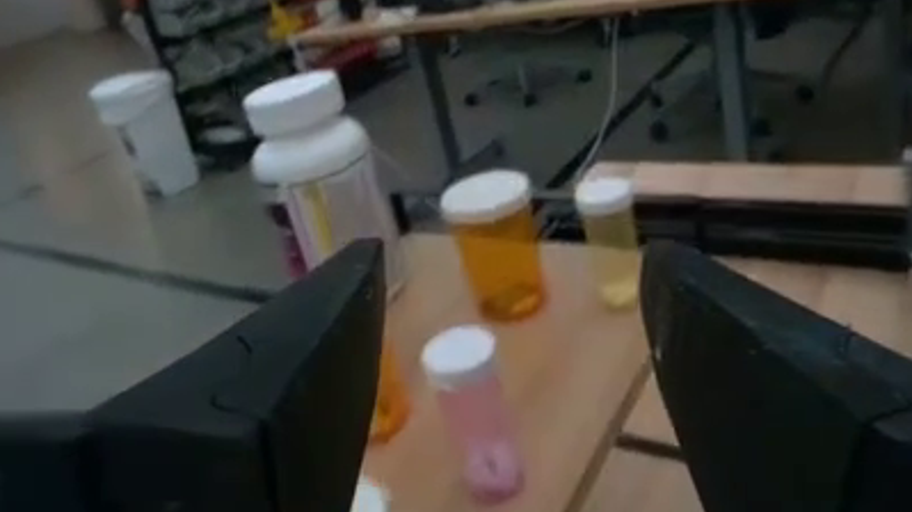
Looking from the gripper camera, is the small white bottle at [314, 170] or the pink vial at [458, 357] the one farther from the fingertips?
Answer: the small white bottle
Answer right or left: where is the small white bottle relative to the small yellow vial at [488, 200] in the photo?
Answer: left
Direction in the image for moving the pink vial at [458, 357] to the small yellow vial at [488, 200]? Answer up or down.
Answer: up
